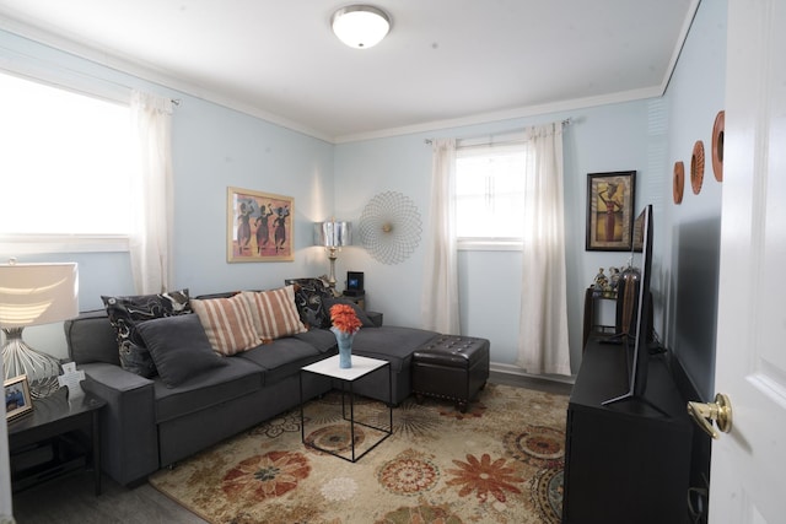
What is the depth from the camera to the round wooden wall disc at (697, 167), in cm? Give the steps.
Edge pixels: (698, 140), (695, 194)
True size across the line of sight ≈ 28.9 cm
Size in the image = √((698 − 695)² + (194 − 140)²) = 54 px
Focal length ≈ 390 px
Depth = focal length × true size ÷ size in the image = 390 × 28.9 ÷ 54 = 208.7 cm
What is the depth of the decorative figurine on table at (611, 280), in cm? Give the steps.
Edge pixels: (616, 267), (610, 297)
True size across the line of sight ≈ 27.2 cm
Size in the image = √((616 − 610)² + (297 − 267)²) = 31 px
Depth = focal length × true size ÷ size in the image = 390 × 27.2 ÷ 31 = 342.2 cm
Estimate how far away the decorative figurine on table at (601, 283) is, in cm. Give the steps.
Edge pixels: (599, 267), (603, 295)
True size across the line of sight ≈ 25.1 cm
Size in the image = √((603 − 599)² + (295 − 267)²) = 28 px
Depth = focal length × true size ÷ size in the image = 390 × 25.1 ÷ 28 = 349.6 cm
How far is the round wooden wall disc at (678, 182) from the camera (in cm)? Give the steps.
Edge pixels: (679, 160), (677, 204)
True size across the line of sight ≈ 28.7 cm
Size in the image = √((679 − 677)² + (204 − 160)²) = 44 px
Depth = focal length × true size ÷ size in the image = 390 × 28.7 ÷ 44 = 254.4 cm
